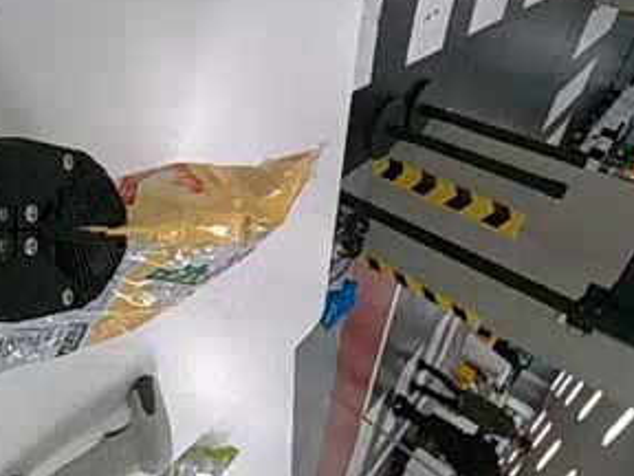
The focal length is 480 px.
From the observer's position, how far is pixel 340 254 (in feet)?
8.635

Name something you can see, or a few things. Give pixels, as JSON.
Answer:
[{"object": "yellow bag", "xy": [216, 203]}]

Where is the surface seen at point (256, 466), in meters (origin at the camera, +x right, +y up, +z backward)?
(-0.134, -0.500, -1.043)

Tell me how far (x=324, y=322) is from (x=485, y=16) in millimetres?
2107

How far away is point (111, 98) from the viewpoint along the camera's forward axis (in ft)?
1.058

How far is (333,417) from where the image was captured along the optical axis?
438.5 centimetres

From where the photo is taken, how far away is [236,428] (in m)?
0.854

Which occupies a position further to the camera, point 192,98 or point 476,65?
point 476,65

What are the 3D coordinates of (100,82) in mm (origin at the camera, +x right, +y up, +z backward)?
(-148, 106, -311)

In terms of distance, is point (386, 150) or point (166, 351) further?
point (386, 150)

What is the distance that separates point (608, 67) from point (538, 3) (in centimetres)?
682.9

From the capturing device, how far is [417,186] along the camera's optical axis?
2477mm

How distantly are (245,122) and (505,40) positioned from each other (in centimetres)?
360.5

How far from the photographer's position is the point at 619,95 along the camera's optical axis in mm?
11396

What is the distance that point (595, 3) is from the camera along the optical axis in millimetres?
5399

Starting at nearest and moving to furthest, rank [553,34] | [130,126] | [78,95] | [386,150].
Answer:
[78,95]
[130,126]
[386,150]
[553,34]

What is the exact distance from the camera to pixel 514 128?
507.9 cm

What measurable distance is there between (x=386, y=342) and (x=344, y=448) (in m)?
1.614
